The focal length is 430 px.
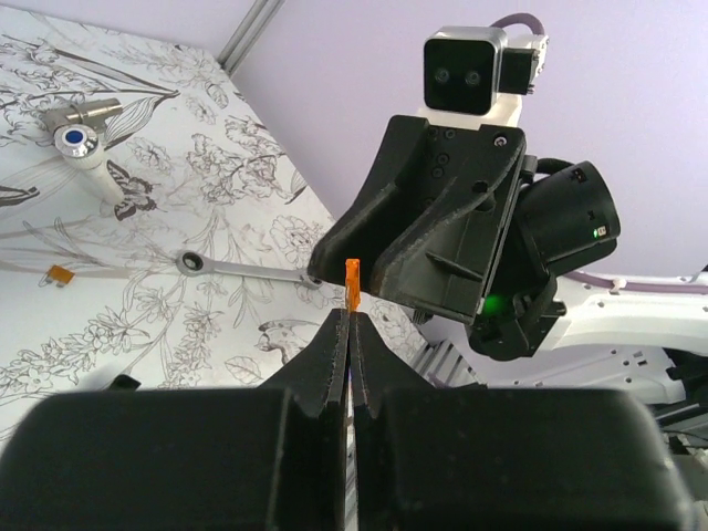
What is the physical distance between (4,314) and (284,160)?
0.539m

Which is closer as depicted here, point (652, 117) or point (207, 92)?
point (652, 117)

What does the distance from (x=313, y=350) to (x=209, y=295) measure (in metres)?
0.446

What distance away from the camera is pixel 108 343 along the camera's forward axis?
1.328 ft

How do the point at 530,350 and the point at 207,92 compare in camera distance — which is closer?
the point at 530,350

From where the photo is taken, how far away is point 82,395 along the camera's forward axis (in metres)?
0.034

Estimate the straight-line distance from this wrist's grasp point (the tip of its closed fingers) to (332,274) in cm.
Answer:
2.8

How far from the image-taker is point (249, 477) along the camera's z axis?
31 millimetres

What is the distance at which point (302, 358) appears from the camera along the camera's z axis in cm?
9.8

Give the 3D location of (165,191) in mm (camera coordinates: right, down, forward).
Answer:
(-246, -98, 561)

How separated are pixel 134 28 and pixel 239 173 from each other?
0.296 metres

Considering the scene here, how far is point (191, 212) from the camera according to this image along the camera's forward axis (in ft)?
1.880

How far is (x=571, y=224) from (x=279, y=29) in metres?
0.763

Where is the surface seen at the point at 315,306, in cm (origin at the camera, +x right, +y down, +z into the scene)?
(-5.7, 5.9, 64.2)

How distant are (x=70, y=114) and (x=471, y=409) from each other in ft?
1.963

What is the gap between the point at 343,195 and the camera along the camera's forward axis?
84.7cm

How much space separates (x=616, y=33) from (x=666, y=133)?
0.161 metres

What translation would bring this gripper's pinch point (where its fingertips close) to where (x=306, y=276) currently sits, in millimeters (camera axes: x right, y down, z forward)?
(-65, -5, 500)

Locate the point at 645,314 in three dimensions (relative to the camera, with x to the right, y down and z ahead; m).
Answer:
(0.240, 0.039, 0.354)

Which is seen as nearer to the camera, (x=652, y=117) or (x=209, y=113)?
(x=652, y=117)

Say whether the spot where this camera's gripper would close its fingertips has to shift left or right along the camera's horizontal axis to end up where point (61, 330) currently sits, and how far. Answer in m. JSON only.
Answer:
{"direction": "left", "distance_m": 0.255}

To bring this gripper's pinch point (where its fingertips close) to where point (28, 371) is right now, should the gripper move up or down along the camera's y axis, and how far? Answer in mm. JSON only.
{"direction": "down", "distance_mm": 67}

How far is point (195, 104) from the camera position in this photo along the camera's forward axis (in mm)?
711

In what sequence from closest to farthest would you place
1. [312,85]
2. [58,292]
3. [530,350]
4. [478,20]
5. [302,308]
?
[530,350], [58,292], [302,308], [478,20], [312,85]

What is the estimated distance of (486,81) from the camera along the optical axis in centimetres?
23.8

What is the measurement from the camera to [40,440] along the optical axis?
1.25 inches

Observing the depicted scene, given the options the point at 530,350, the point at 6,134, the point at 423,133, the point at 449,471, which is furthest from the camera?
the point at 6,134
